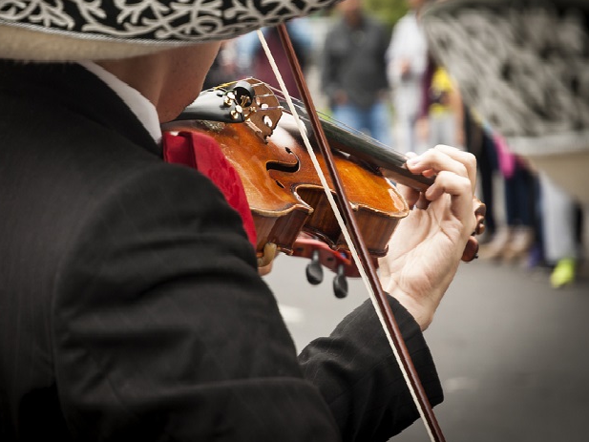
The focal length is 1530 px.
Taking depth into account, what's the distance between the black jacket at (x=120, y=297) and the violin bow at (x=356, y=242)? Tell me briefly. Around 9.8 in, point to point.
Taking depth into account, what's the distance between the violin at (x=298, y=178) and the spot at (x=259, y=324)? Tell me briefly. Around 17.7 in, point to point.
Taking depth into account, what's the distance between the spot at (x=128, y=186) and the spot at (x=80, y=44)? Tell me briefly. Around 3.7 in, point to point.
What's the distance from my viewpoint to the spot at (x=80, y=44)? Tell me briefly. Depth: 37.5 in.
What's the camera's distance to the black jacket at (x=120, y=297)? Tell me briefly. 37.0 in.
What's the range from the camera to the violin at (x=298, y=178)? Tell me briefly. Roughly 55.1 in.
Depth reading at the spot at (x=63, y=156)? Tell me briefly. Roughly 38.9 in from the viewpoint.
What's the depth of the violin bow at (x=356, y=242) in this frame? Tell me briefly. 44.5 in from the camera.
